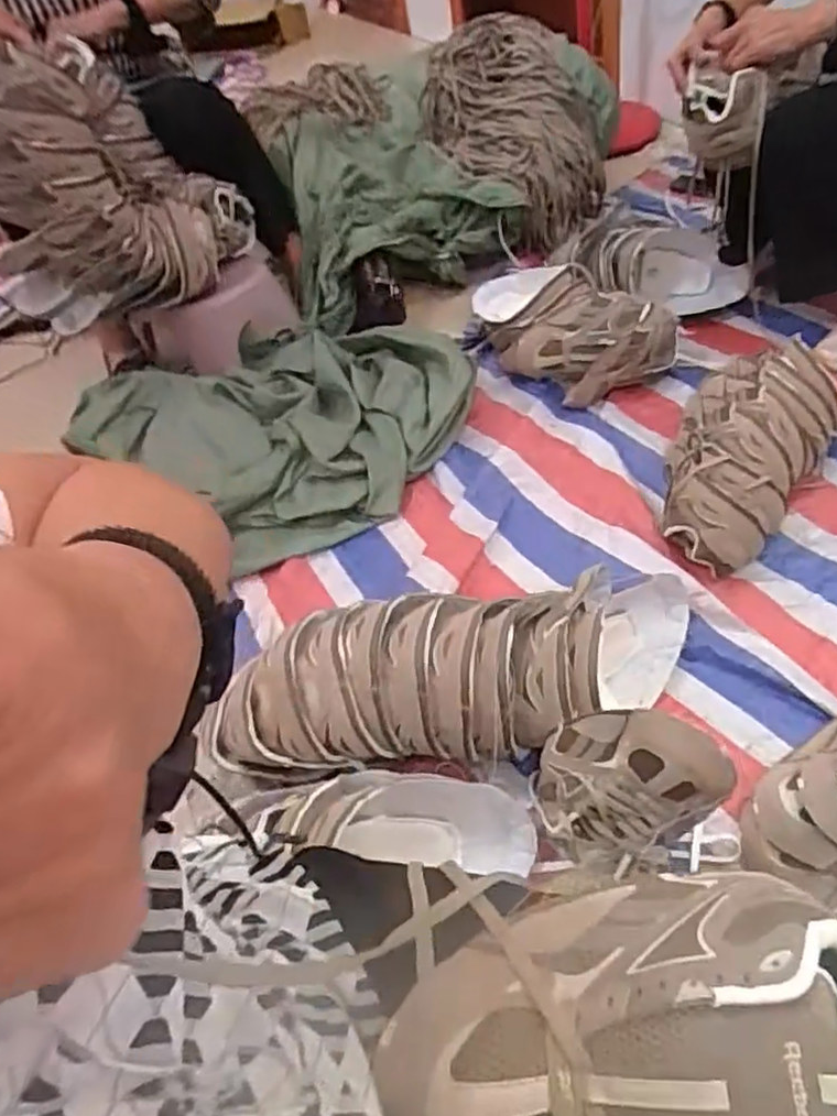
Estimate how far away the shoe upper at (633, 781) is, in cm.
68.9
